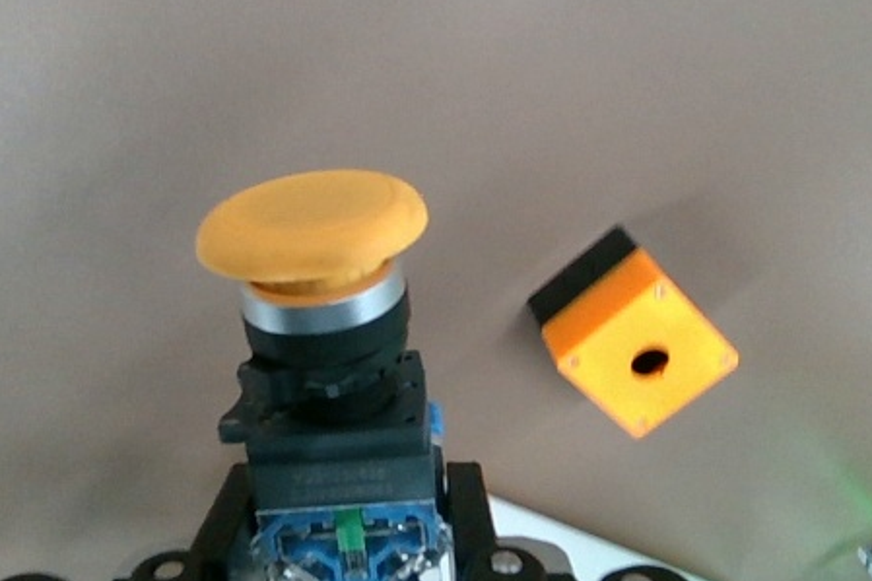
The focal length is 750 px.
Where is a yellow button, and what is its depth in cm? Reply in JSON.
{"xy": [319, 230], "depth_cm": 12.4}
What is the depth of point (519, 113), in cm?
39.5
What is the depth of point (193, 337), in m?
0.43
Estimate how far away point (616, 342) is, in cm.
39.2
